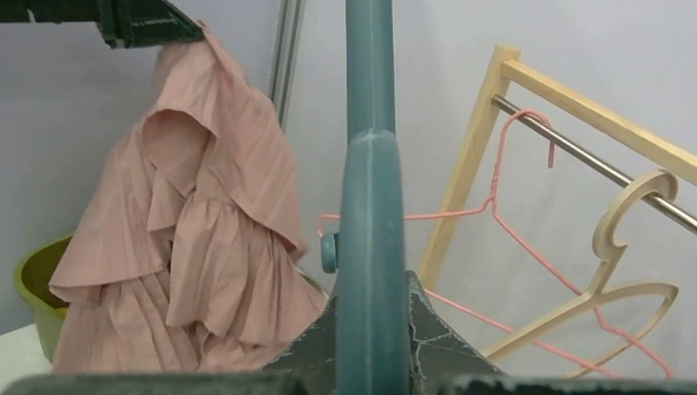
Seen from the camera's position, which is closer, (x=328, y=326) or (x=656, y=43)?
(x=328, y=326)

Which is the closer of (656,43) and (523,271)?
(656,43)

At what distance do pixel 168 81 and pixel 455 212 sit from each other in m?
0.33

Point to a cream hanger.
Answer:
[602, 291]

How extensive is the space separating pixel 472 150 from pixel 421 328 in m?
0.42

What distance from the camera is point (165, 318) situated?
0.60 meters

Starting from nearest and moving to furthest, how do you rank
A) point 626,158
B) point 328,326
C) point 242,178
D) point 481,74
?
point 328,326
point 626,158
point 242,178
point 481,74

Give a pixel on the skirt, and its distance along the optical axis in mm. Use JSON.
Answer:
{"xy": [191, 268], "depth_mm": 571}

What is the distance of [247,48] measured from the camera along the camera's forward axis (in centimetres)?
89.7

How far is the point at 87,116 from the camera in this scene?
773 millimetres

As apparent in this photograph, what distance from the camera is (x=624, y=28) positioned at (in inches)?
21.50

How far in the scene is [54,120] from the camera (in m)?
0.75

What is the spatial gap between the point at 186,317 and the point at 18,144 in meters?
0.36

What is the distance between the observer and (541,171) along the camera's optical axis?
0.65 metres

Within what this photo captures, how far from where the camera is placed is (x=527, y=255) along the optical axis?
2.264ft

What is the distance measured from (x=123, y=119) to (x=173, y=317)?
37.3 centimetres

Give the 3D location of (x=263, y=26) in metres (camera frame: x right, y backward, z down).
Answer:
(-0.143, -0.897, -0.291)

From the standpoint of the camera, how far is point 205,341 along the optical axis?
2.080ft

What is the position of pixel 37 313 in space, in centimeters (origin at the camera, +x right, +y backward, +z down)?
(-40.6, -69.0, 15.2)
